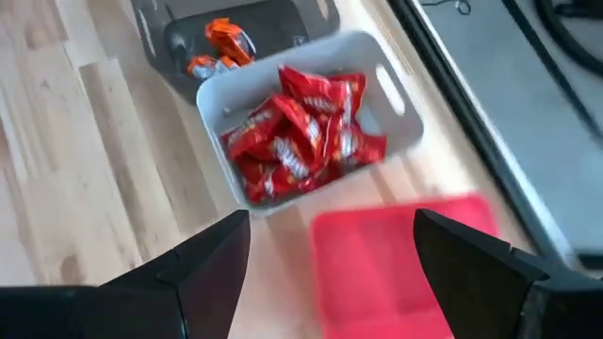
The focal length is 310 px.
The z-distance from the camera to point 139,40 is 15in.
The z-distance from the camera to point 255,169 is 13in.
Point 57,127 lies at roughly 13in from the camera.
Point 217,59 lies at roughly 14in from the camera.
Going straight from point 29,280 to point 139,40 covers 11in.
